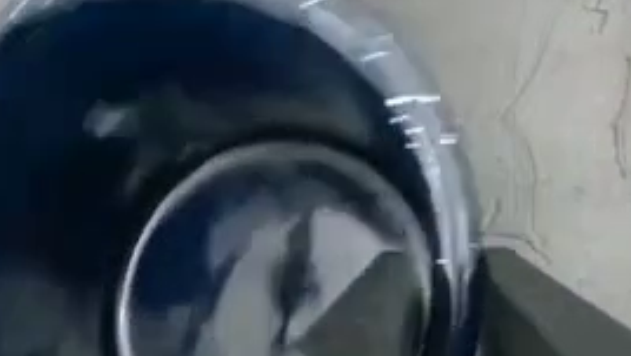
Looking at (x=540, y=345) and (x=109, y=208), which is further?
(x=109, y=208)

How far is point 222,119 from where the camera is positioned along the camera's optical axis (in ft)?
0.469

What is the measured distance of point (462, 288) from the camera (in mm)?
96

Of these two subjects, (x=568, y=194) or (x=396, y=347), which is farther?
(x=568, y=194)

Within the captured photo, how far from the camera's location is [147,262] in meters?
0.152

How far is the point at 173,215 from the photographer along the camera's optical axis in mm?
152

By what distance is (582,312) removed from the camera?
7.9 cm

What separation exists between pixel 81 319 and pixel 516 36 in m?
0.130

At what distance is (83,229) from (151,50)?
0.128 feet

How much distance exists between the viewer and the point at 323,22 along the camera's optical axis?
10.7 cm

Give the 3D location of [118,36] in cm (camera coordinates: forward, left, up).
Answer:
(12.0, 3.0, 2.2)

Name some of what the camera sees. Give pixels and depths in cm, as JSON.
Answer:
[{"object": "mug", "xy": [142, 300], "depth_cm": 15.0}]

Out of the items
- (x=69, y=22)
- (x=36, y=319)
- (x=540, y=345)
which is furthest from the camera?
(x=36, y=319)

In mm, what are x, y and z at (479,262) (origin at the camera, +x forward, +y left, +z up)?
(97, -21, -11)

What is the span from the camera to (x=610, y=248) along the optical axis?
185 mm

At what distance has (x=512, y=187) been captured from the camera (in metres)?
0.193

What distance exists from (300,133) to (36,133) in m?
0.047

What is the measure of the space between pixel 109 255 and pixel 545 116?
11.4cm
